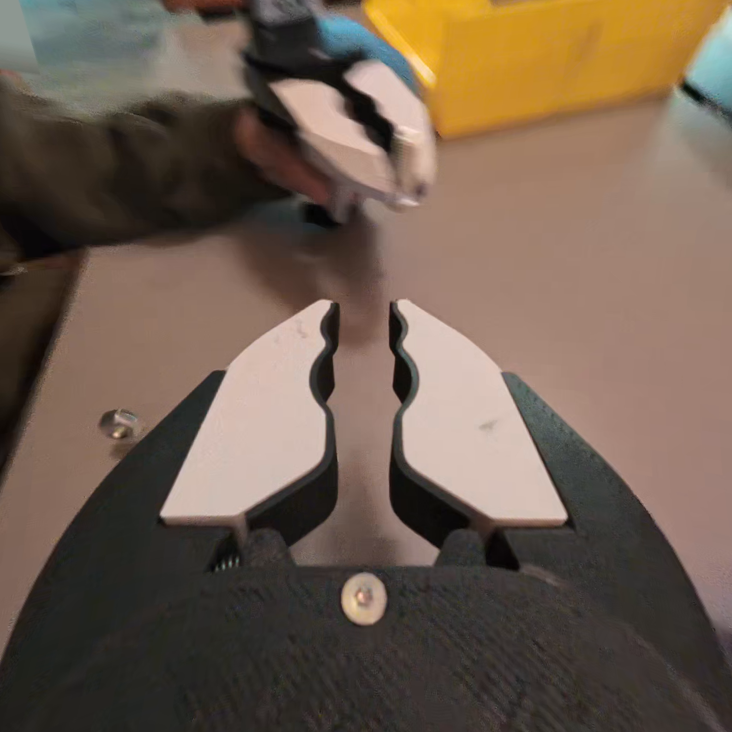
- the spot at <462, 60> depth: 29.2cm
- Distance (the spot at <97, 573>, the spot at <78, 2>): 460.0cm
- the spot at <78, 2> range from camera: 277.7cm
- which nearer the spot at <716, 459> or the spot at <97, 573>: the spot at <97, 573>
- camera-to-spot at <516, 535> distance: 6.5cm
